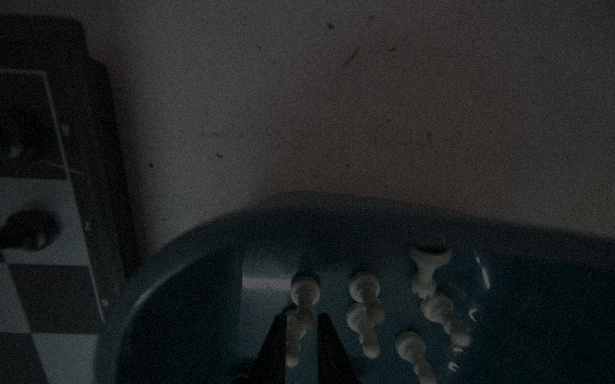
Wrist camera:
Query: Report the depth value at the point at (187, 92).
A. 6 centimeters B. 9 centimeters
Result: B
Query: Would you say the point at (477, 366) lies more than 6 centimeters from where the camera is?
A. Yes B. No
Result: A
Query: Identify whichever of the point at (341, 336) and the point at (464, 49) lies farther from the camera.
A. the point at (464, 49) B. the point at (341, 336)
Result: B
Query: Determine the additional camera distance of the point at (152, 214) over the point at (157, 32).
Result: 2 centimeters
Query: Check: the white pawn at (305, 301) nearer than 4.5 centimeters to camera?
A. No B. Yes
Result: A
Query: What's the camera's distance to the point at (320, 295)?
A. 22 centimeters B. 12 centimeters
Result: B
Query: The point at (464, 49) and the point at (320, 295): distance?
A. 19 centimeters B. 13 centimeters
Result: B
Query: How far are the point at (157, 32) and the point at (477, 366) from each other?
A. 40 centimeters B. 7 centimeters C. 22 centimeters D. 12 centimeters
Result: C
